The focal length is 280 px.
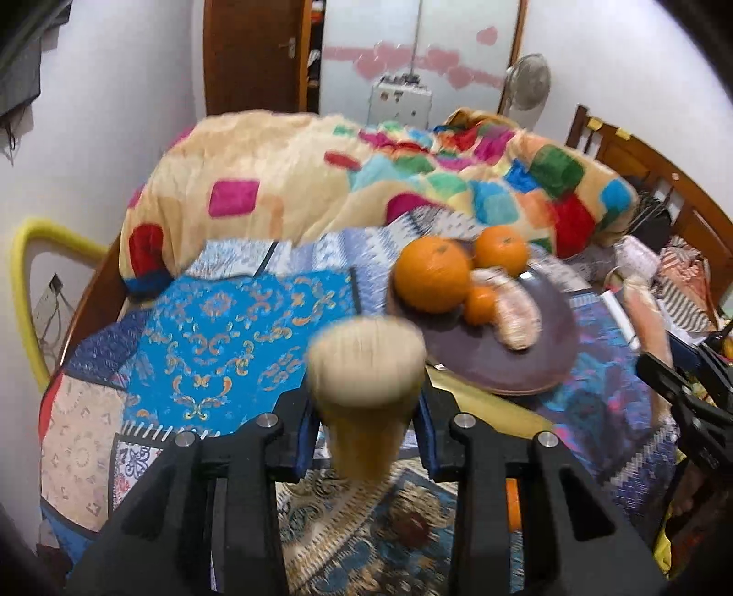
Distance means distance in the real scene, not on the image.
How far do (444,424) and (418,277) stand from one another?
146 millimetres

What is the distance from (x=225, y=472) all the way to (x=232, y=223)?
43.3 cm

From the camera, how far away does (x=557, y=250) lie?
0.524 m

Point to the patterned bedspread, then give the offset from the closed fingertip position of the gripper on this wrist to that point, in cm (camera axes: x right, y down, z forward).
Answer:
(228, 316), offset (-12.2, -1.7, 9.8)

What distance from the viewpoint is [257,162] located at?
19.33 inches

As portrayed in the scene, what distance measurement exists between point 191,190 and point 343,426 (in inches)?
21.37

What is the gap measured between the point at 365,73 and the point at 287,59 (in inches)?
31.86

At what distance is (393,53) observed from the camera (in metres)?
1.359

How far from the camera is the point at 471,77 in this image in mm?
1485

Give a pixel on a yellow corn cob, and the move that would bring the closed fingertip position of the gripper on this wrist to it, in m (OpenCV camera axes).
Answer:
[363,390], offset (-0.001, -0.007, -0.052)

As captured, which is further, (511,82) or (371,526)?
(511,82)

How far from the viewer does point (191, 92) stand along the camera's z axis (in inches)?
62.03

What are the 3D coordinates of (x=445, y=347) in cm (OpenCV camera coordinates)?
(6.2, 4.1, 21.7)

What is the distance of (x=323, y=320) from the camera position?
0.769ft

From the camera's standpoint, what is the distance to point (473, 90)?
5.120ft

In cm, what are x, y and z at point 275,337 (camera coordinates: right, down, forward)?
(-7.4, 3.4, 21.9)

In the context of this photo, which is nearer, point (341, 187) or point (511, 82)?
point (341, 187)

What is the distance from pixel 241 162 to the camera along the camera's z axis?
1.563 ft

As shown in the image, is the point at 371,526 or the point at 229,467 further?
the point at 371,526
